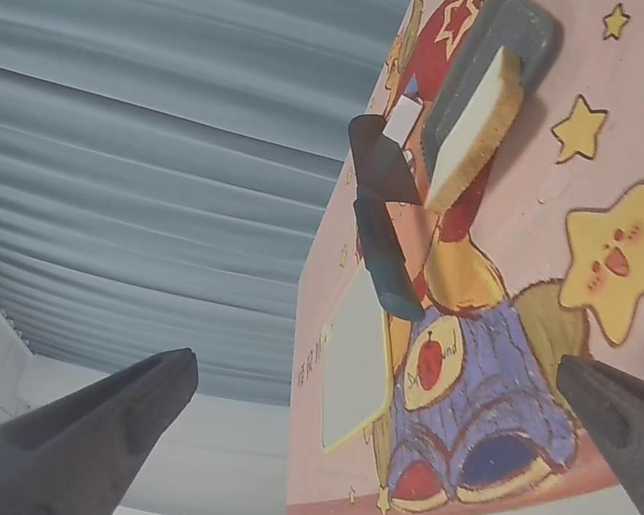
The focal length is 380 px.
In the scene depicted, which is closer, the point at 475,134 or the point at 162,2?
the point at 475,134

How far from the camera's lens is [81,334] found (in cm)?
280.2

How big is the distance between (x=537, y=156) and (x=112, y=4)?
4.108 feet

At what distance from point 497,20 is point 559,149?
0.14 m

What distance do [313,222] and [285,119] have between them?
20.48 inches

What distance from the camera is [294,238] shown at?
5.632 ft

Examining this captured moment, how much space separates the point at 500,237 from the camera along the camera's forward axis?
21.2 centimetres

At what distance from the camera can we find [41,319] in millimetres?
2704

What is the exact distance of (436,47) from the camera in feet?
1.15

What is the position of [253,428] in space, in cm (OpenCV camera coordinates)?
(-66.5, 163.7, 360.1)

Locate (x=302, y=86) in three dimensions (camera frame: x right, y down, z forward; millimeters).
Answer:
(-70, -525, 1108)

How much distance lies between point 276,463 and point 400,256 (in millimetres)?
3854

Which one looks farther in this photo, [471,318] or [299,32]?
[299,32]

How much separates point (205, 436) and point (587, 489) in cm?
389.5

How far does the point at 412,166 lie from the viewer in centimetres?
37.2

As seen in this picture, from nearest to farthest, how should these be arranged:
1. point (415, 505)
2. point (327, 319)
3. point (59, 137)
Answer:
point (415, 505) < point (327, 319) < point (59, 137)

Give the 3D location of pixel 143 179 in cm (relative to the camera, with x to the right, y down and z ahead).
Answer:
(-72.2, -28.5, 145.6)

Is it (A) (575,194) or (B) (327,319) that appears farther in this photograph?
(B) (327,319)

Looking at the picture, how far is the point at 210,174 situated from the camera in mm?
1407

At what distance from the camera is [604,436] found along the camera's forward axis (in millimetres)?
73

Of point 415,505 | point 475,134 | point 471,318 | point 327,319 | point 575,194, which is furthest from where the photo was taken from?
point 327,319

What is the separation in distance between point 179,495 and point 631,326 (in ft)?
12.87

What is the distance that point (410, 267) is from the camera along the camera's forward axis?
342 mm
